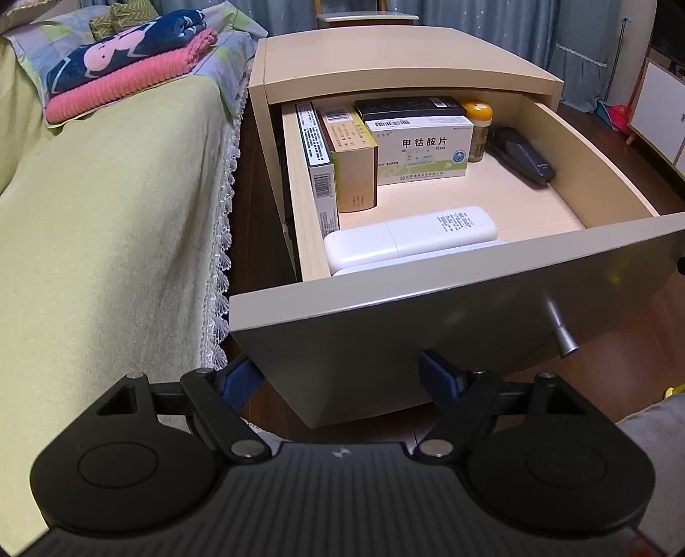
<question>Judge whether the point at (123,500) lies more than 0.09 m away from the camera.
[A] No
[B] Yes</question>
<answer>[A] No</answer>
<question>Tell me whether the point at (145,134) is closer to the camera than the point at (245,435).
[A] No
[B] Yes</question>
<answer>[A] No</answer>
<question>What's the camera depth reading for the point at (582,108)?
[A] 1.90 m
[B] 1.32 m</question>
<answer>[B] 1.32 m</answer>
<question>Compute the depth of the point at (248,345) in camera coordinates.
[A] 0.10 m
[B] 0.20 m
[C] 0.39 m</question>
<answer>[A] 0.10 m</answer>
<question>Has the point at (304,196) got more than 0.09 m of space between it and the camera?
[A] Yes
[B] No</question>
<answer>[A] Yes</answer>
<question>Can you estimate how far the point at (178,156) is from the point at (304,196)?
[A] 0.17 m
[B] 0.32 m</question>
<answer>[B] 0.32 m</answer>
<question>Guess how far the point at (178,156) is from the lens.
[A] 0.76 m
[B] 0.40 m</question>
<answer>[B] 0.40 m</answer>
